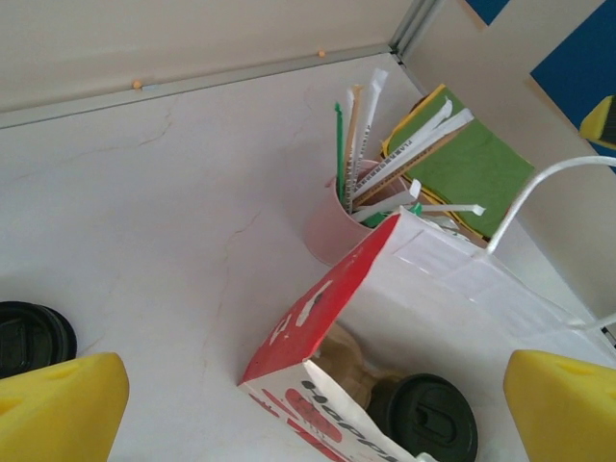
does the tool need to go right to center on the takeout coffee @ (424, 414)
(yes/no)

Yes

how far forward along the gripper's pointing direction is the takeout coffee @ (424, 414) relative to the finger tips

152 mm

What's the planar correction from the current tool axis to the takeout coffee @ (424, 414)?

Right by 96 mm, down by 208 mm

